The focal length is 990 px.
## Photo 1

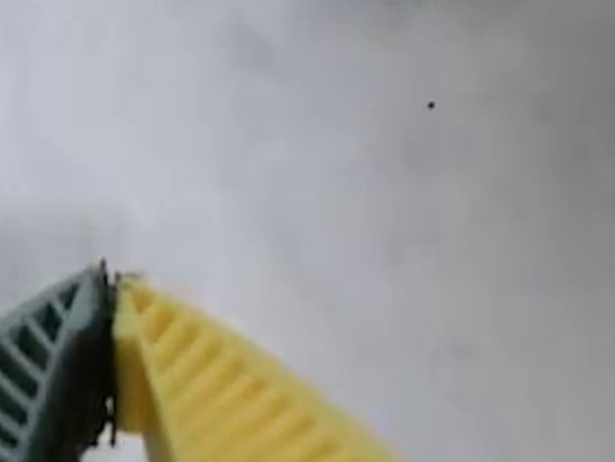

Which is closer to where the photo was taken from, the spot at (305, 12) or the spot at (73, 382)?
The spot at (73, 382)
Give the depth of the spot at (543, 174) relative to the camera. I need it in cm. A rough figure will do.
Approx. 17 cm
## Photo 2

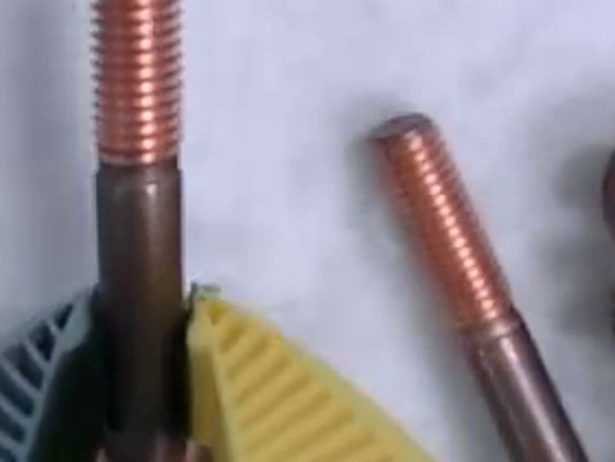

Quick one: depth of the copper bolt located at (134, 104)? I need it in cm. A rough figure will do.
Approx. 11 cm
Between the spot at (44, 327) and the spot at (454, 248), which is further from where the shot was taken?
The spot at (454, 248)
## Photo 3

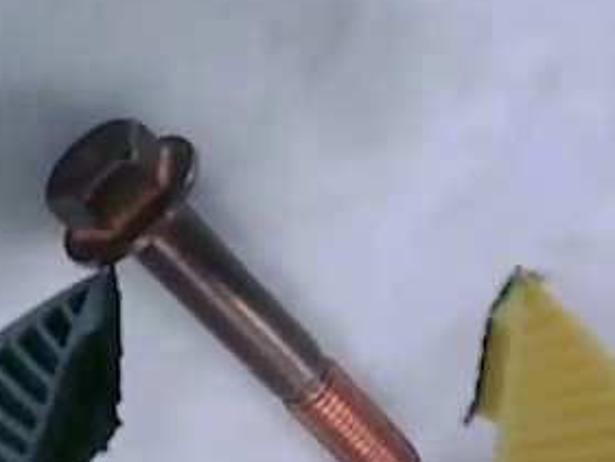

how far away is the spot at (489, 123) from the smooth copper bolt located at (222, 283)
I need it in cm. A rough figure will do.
Approx. 6 cm
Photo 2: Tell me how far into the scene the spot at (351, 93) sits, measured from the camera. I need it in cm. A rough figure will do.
Approx. 14 cm
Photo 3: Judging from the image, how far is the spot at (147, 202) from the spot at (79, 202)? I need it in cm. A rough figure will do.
Approx. 1 cm
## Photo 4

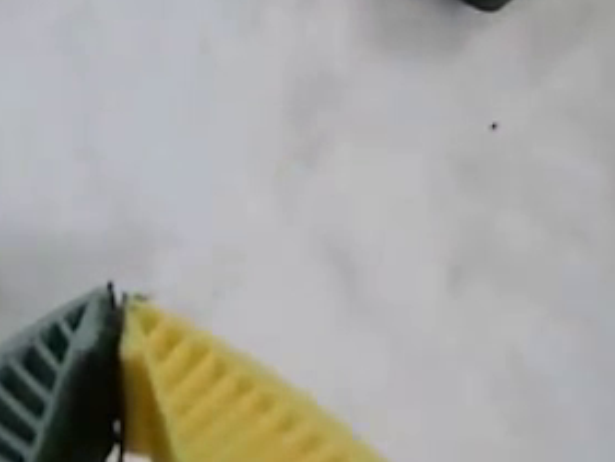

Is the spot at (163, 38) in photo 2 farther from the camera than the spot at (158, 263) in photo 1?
No
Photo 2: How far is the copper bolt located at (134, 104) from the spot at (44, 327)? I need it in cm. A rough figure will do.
Approx. 3 cm
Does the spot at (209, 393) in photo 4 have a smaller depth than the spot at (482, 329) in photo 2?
Yes
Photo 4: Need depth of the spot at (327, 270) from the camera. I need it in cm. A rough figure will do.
Approx. 15 cm
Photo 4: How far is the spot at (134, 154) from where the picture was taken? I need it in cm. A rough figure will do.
Approx. 15 cm
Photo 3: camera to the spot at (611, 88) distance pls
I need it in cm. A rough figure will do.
Approx. 18 cm
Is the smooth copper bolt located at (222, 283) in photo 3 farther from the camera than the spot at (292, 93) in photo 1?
No
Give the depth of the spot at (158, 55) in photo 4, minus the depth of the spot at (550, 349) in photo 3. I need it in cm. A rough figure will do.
3 cm
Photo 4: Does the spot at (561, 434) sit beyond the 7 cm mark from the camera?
Yes
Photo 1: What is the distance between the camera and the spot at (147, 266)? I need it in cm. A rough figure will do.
Approx. 16 cm
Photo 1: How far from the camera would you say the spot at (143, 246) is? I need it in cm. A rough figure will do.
Approx. 16 cm
